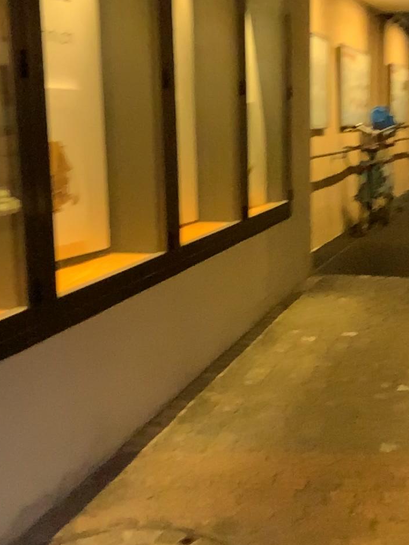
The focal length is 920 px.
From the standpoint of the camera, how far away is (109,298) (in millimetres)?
3498

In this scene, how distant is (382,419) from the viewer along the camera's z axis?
372 cm

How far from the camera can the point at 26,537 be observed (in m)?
2.81

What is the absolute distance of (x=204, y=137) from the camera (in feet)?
15.6

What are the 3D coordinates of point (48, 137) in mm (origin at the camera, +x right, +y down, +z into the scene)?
(-621, -538, 3747)

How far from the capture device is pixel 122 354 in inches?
144

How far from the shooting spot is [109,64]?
3834 millimetres

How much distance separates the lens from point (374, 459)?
3.32 m

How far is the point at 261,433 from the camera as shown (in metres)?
3.60

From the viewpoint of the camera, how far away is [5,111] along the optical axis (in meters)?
2.75

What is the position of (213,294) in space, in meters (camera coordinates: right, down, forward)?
(0.05, 0.11, 4.82)
